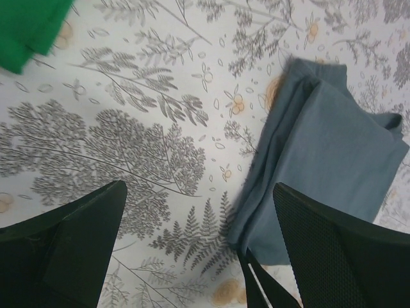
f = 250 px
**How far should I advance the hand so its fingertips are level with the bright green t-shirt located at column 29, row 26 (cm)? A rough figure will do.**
Close to 5 centimetres.

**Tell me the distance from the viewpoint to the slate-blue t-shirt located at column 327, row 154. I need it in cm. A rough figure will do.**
About 27 centimetres from the camera.

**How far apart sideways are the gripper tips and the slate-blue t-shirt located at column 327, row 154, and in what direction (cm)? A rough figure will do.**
Close to 14 centimetres right.

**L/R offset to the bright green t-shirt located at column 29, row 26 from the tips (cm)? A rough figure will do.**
Should be 9 centimetres left.

